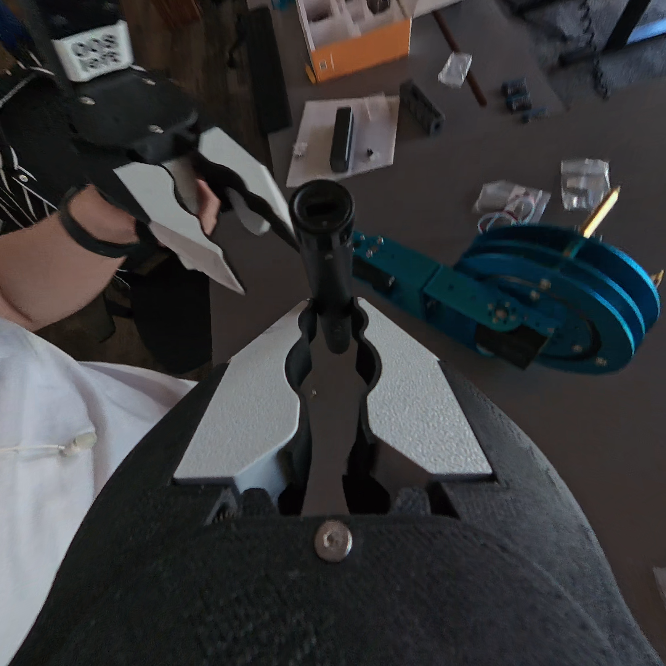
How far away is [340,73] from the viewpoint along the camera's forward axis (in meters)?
0.909

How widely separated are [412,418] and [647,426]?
272 mm

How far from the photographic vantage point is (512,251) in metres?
0.183

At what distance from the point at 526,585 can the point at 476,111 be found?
3.378 ft

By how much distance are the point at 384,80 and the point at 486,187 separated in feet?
2.687

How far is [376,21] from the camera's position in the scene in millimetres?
869

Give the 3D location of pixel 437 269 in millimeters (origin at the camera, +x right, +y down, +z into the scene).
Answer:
(76, -46, 220)

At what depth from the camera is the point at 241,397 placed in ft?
0.273

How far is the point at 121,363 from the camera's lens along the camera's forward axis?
159.2 centimetres

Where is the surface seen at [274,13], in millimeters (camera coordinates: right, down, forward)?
(-210, -1146, 1082)

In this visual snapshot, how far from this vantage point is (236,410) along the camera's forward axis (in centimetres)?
7.9

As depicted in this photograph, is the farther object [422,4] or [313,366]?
[422,4]

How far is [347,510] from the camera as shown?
252 millimetres

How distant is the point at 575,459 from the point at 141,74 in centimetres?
41.1

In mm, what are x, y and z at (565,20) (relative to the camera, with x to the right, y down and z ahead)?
(1355, -1824, 1729)

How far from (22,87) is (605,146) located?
1.154 m

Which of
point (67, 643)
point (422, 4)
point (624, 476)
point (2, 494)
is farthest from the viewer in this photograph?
point (422, 4)

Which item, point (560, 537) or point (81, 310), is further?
point (81, 310)

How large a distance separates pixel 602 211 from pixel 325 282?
181mm

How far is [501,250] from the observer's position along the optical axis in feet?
0.619

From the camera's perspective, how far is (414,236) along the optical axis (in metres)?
0.317

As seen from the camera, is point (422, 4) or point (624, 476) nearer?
point (624, 476)

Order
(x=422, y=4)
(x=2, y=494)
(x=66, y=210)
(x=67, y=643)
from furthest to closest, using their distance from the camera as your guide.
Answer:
1. (x=422, y=4)
2. (x=66, y=210)
3. (x=2, y=494)
4. (x=67, y=643)
